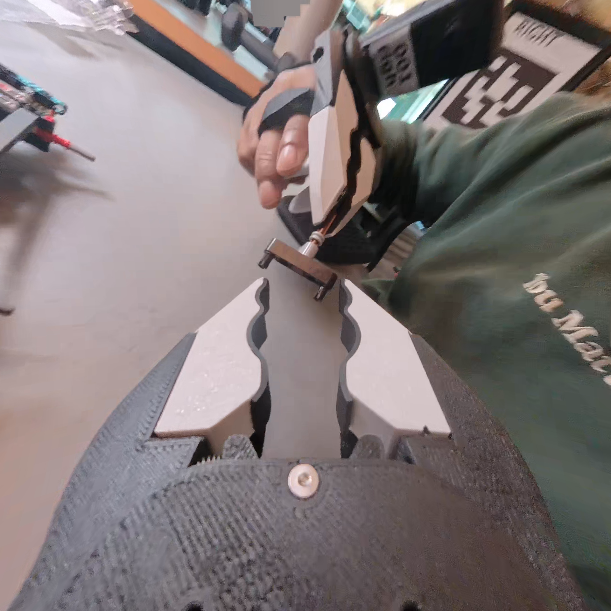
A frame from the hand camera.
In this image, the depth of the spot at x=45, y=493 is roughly 10.2 centimetres.
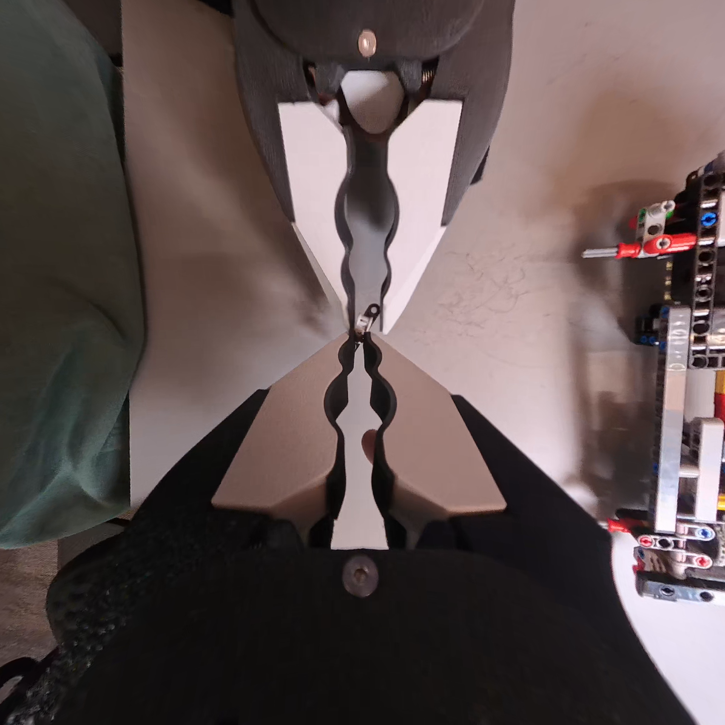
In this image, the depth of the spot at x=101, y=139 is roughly 18.8 centimetres.
